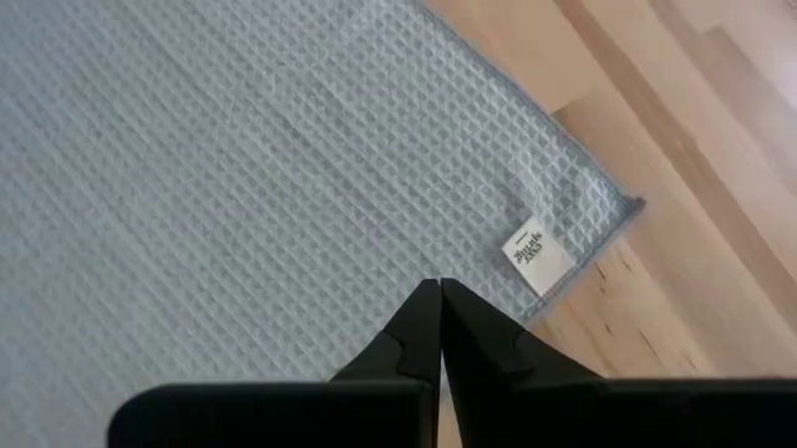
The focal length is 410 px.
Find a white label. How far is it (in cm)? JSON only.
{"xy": [531, 253], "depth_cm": 20.0}
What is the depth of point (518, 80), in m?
0.218
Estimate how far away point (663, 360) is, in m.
0.193
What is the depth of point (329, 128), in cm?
21.2
